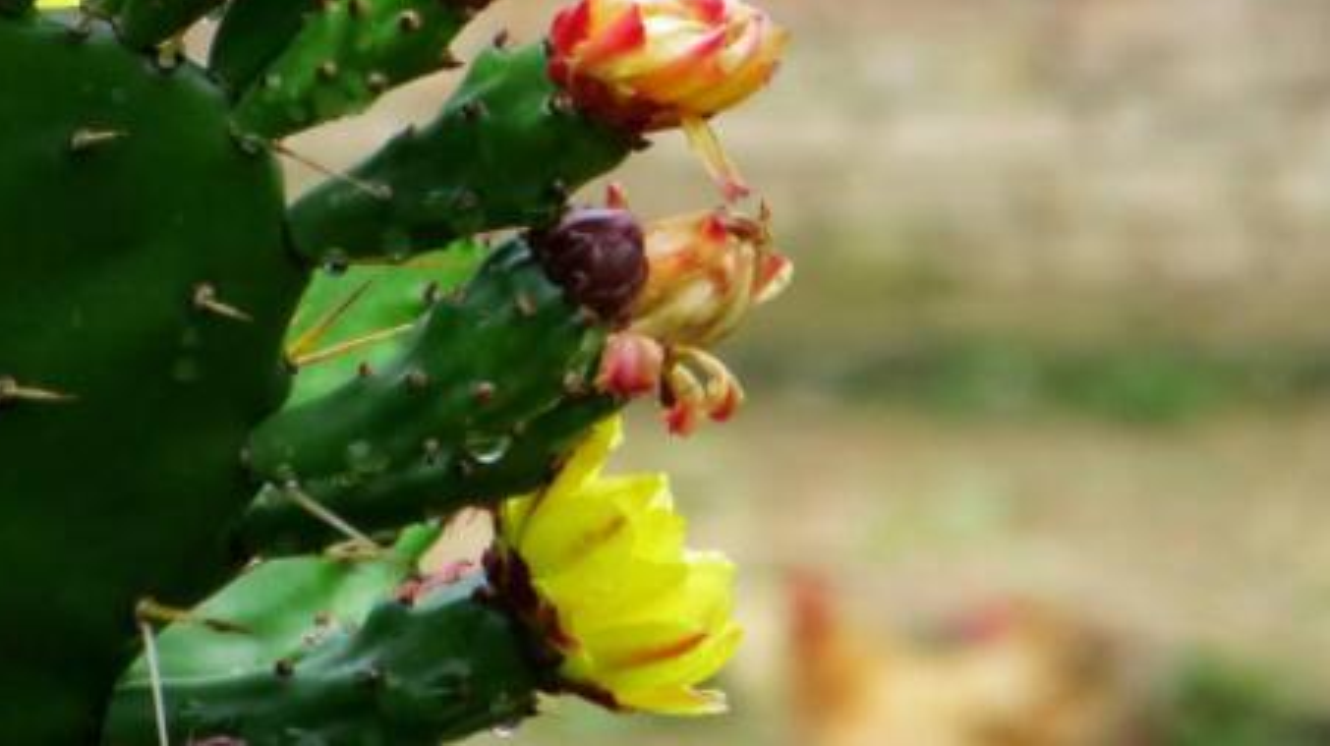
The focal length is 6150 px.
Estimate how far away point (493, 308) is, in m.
0.729
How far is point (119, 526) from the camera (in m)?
0.735
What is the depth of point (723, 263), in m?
0.741
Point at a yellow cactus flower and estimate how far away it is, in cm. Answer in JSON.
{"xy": [617, 585], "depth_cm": 74.1}
